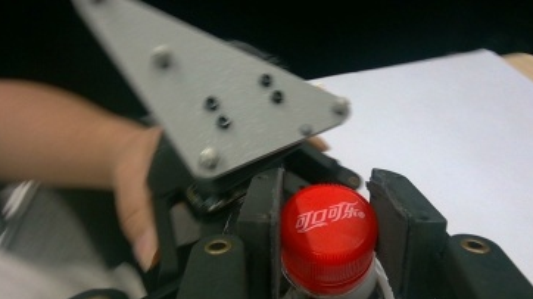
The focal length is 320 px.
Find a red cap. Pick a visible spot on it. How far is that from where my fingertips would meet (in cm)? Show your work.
Where the fingertips would meet: pixel (323, 195), depth ≈ 11.2 cm
Red cap: pixel (327, 214), depth ≈ 9.1 cm
Forward = object depth - fingertip depth = 9.1 - 11.2 = -2.1 cm
Right of the fingertips ≈ 0.0 cm
Down from the fingertips ≈ 0.4 cm
Distance = sqrt(forward^2 + right^2 + down^2) = sqrt((-2.1)^2 + 0.0^2 + 0.4^2) = 2.1 cm
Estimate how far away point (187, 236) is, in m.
0.147
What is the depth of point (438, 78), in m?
0.508
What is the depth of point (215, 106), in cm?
10.1
